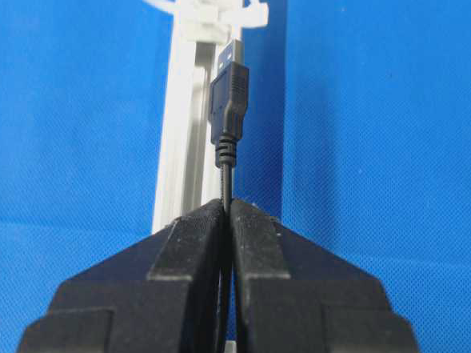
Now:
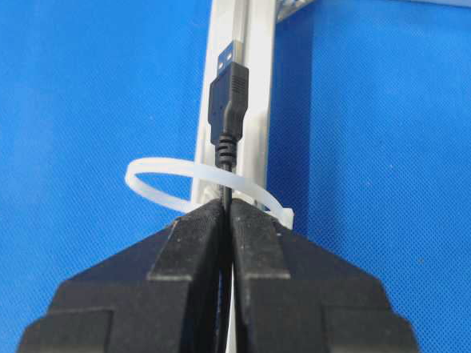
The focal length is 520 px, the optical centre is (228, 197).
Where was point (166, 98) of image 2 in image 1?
out of view
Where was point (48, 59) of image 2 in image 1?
out of view
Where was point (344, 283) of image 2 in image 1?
on the gripper
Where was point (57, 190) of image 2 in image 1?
[54, 21]
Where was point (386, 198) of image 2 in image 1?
[359, 24]
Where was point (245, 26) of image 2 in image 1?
out of view
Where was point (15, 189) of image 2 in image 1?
[15, 20]
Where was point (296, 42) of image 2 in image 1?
out of view
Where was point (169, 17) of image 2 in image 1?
out of view
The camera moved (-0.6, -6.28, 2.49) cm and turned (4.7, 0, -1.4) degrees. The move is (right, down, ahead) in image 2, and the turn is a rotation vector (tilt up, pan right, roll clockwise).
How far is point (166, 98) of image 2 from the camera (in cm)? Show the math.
Same point in image 1: out of view, so can't triangulate
Estimated depth ≈ 25.1 cm
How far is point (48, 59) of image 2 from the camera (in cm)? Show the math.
Same point in image 1: out of view, so can't triangulate
Estimated depth ≈ 25.6 cm
